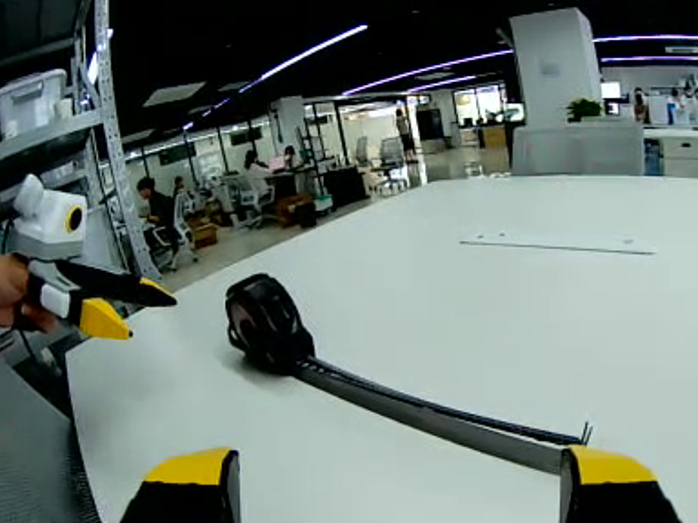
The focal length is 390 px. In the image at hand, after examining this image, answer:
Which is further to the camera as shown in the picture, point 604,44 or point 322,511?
point 604,44

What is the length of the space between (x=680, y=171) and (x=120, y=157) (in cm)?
339.9

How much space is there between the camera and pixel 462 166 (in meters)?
4.532

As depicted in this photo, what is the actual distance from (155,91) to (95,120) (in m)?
4.576

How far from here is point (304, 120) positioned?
5120mm

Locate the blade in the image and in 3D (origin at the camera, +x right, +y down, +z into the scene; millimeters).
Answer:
[429,418], at (51, 103, 233)

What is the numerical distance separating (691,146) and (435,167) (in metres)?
3.058

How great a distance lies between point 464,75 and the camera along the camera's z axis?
478.7 cm

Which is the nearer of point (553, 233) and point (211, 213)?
point (553, 233)

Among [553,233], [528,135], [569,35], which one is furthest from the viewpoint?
[569,35]

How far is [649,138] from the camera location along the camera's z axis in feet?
7.607

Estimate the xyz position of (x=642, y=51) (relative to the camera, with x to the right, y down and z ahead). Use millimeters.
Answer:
(4443, -3421, 4046)

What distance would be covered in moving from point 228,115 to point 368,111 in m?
2.148

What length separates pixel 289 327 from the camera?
0.337m

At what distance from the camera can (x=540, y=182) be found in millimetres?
910

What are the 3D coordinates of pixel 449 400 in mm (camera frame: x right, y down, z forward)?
(70, 99, 254)

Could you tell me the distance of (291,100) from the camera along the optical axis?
514.2 centimetres

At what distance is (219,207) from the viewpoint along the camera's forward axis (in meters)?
5.475
